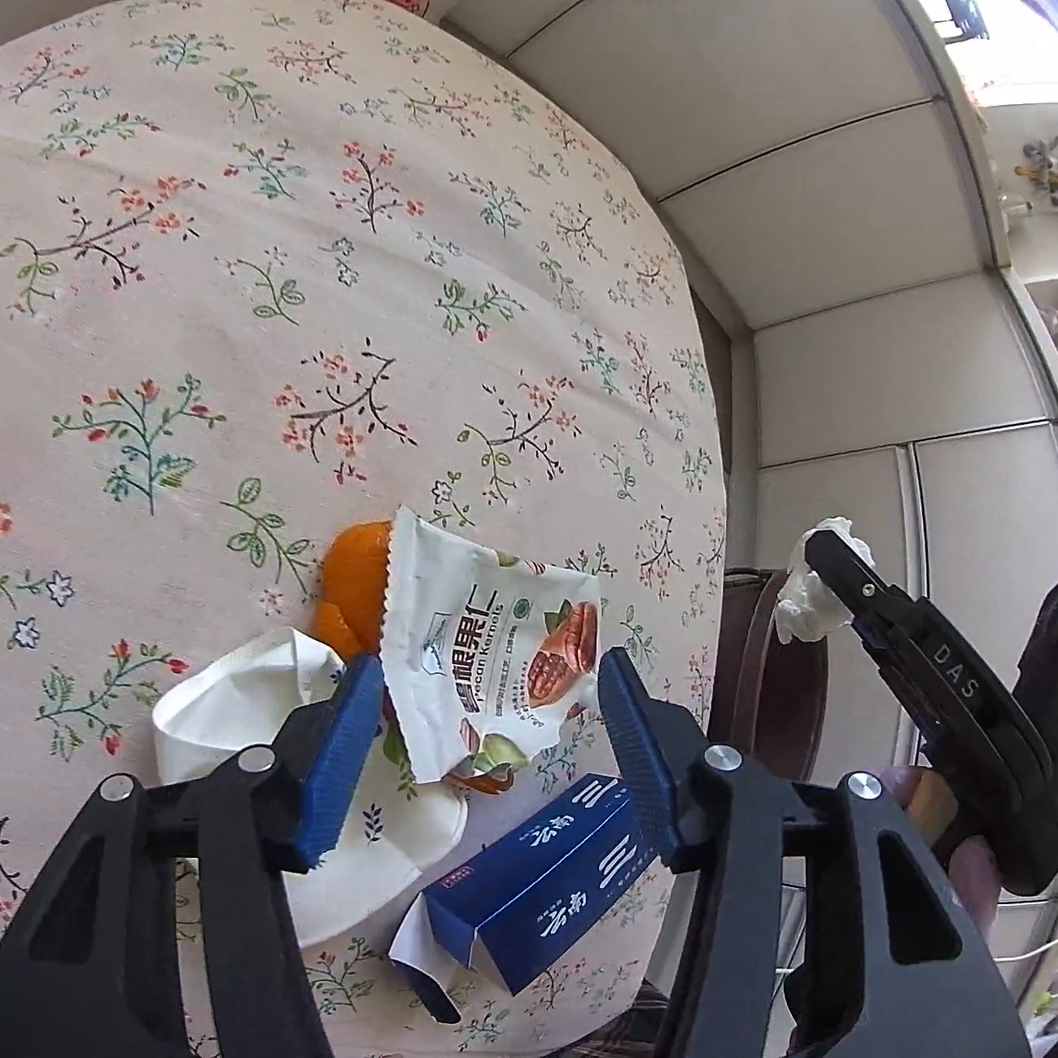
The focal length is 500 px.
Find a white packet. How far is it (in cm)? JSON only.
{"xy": [491, 648], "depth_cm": 16.4}
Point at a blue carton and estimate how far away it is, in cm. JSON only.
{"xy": [513, 909], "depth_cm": 14.6}
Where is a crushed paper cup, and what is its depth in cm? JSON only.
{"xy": [400, 828], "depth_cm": 12.9}
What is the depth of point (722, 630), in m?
0.360
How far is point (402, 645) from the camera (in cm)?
13.3
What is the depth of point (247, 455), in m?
0.148
